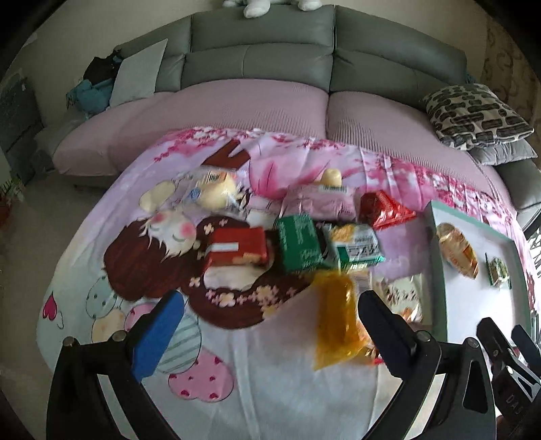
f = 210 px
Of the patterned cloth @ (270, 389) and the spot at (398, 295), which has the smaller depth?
The patterned cloth @ (270, 389)
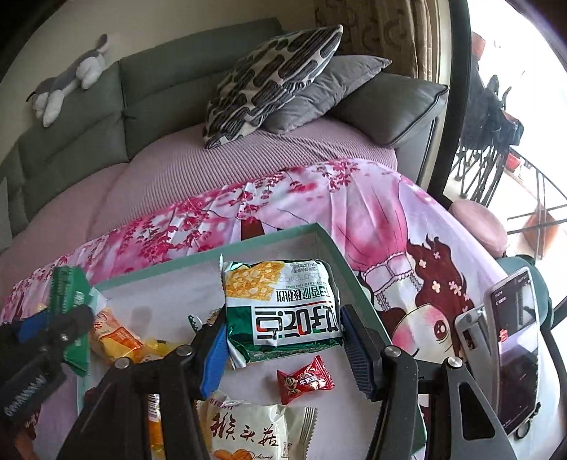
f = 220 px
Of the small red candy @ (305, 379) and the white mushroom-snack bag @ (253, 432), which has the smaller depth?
The white mushroom-snack bag
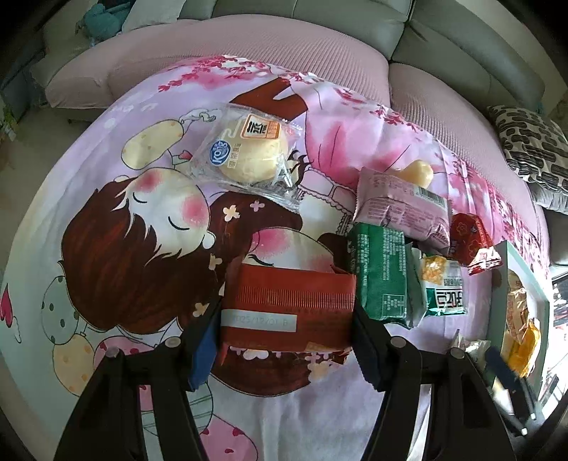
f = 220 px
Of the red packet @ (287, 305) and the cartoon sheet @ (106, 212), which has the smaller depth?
The red packet
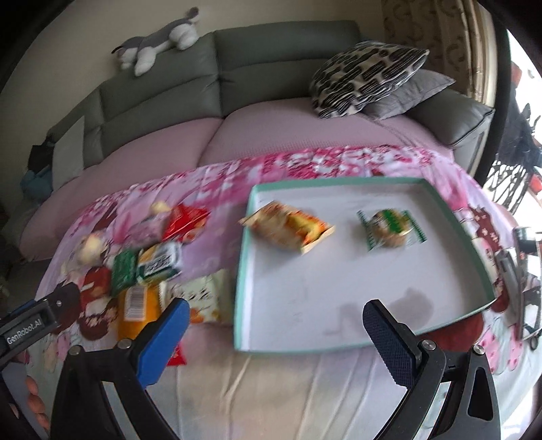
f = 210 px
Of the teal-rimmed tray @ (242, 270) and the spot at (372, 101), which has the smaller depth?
The teal-rimmed tray @ (242, 270)
